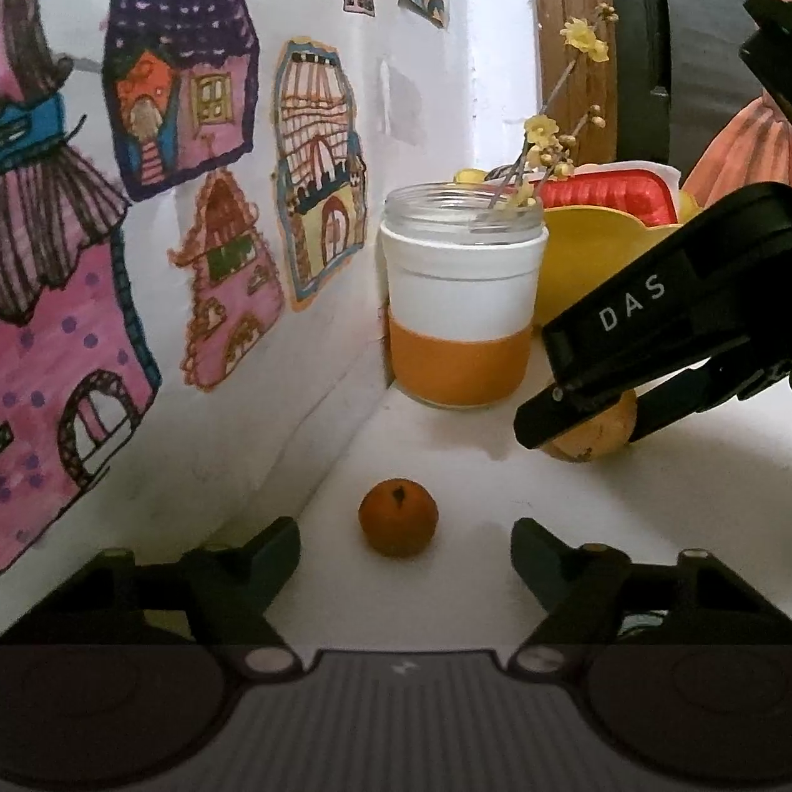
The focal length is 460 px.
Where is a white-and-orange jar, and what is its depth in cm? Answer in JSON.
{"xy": [464, 261], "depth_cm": 19.1}
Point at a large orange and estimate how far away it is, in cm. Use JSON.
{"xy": [399, 514], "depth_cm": 16.0}
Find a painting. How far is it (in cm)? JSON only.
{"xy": [31, 376], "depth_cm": 6.7}
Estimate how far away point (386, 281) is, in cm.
23.7
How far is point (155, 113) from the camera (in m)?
0.07
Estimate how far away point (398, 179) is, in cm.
23.7
